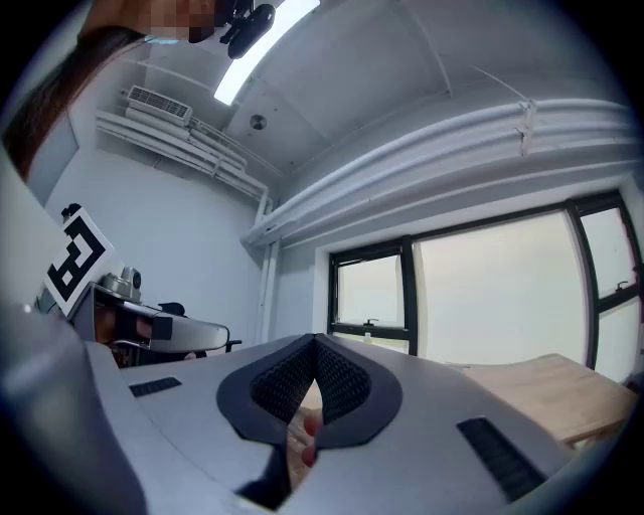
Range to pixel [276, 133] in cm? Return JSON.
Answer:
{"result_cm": 164}
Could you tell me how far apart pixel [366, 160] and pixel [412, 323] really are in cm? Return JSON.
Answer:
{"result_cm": 127}
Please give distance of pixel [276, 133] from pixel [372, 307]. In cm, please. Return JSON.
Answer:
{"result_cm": 244}
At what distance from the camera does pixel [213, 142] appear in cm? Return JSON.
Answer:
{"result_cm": 141}
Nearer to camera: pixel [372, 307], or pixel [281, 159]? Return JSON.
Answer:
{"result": "pixel [372, 307]"}
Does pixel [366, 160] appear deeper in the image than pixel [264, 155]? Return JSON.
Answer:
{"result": false}
